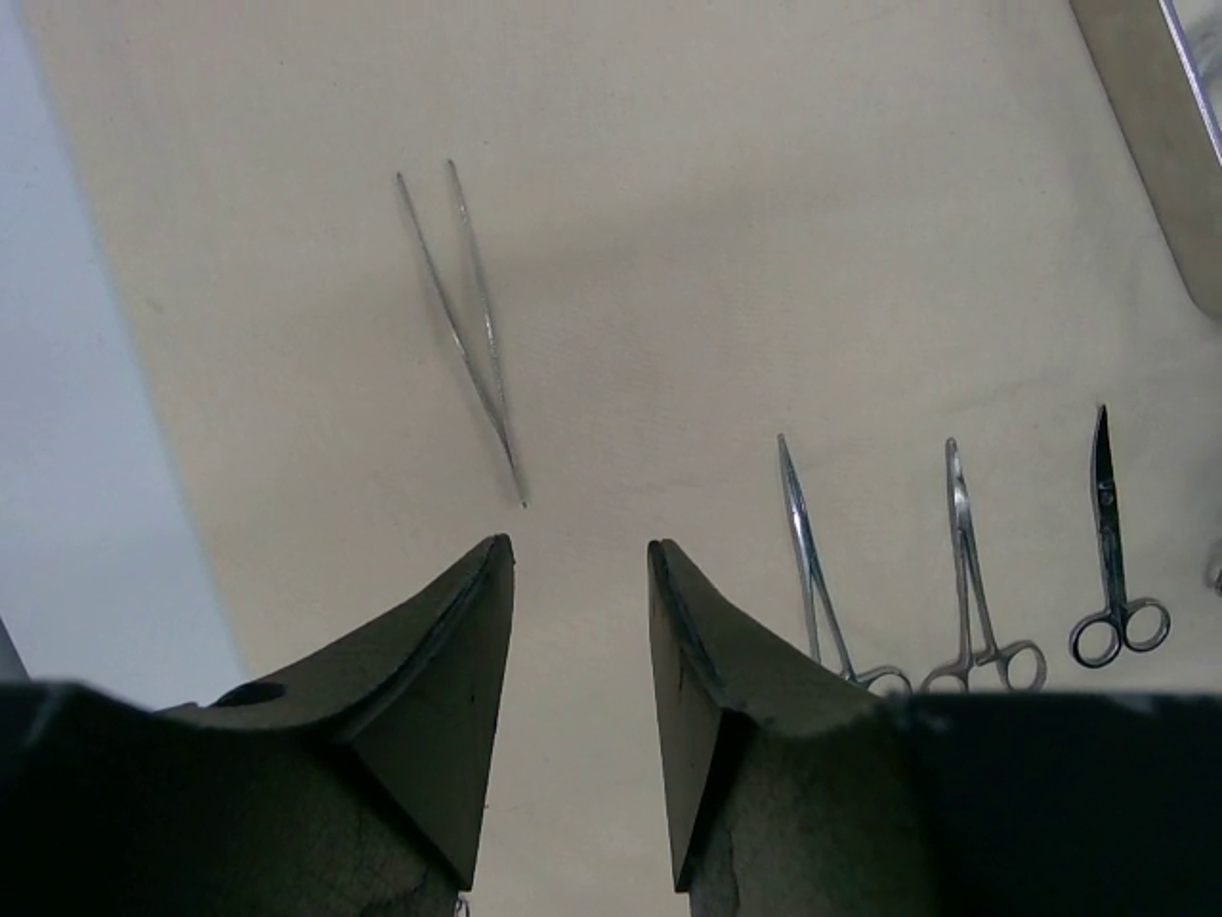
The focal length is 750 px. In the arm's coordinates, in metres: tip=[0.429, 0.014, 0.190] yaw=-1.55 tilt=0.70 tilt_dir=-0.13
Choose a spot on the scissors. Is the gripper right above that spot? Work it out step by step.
Scissors: at (1117, 616)
Where the gripper would land: (551, 431)
Error right in the image ~ 0.280 m
Error up in the image ~ -0.097 m
Image right, in the arm's axes = (cos(yaw), sin(yaw)) = (cos(-1.55), sin(-1.55)) = (0.021, -1.000)
Image up, in the arm's axes = (-sin(yaw), cos(yaw)) = (1.000, 0.021)
Move = error right * image right + error up * image up = 0.280 * (0.021, -1.000) + (-0.097) * (1.000, 0.021) = (-0.091, -0.282) m
New position = tip + move = (0.429, 0.014) + (-0.091, -0.282) = (0.338, -0.268) m
Length of the move = sqrt((-0.091)**2 + (-0.282)**2) = 0.296 m
Lined up (within 0.02 m)? 0.296 >= 0.02, so no
